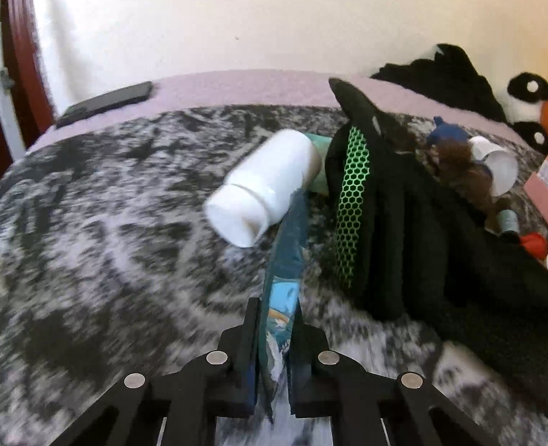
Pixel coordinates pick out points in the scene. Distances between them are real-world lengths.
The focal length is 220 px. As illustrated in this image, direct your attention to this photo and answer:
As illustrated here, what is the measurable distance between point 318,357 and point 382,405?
31 millimetres

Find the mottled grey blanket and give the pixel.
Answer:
[114, 242]

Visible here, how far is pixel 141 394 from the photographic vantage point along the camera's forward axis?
4.8 centimetres

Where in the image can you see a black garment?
[402, 235]

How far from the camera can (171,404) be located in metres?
0.046

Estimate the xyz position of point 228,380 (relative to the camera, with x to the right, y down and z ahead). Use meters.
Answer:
(-0.016, 0.054, 0.065)

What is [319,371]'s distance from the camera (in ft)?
0.220

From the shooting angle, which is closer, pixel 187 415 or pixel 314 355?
pixel 187 415

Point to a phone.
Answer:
(103, 103)

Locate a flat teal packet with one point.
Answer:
(282, 278)

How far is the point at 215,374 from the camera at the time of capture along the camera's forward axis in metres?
0.063

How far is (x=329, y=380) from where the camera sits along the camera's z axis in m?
0.064

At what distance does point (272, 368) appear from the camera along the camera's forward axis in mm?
76

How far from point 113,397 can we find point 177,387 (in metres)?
0.024

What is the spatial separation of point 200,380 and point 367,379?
56 millimetres

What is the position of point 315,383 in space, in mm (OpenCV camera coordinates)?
(15, 55, 64)

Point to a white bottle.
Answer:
(265, 184)

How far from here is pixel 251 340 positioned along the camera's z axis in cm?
8.1

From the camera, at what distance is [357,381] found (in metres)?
0.060

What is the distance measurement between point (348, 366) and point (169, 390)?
63 millimetres
